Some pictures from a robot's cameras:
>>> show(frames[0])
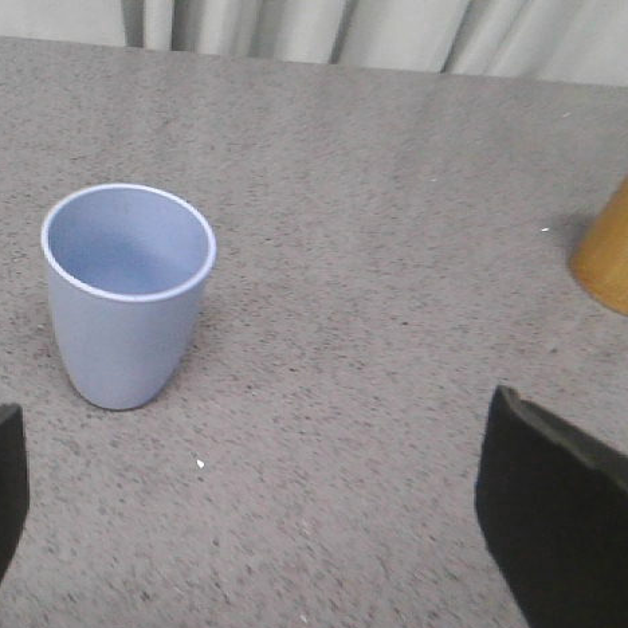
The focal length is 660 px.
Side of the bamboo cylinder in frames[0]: right.
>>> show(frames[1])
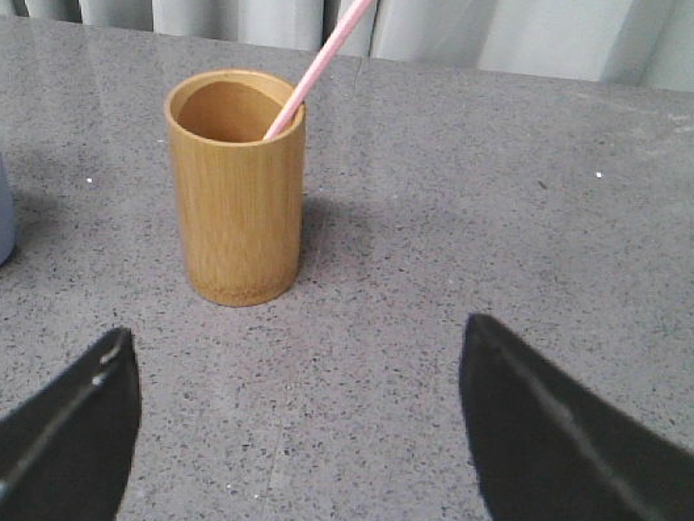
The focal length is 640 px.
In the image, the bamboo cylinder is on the left.
